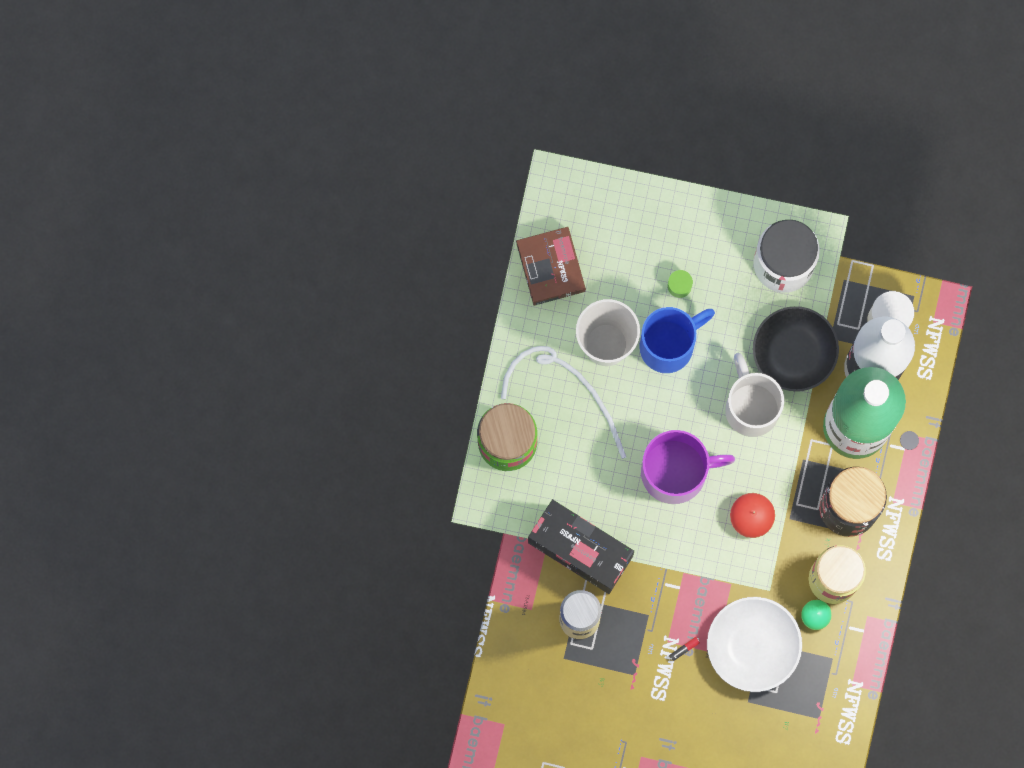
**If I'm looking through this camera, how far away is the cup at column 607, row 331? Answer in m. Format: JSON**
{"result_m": 5.16}

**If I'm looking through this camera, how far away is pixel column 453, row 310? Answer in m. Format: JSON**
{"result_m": 5.85}

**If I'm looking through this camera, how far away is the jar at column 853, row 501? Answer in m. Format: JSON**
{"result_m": 4.98}

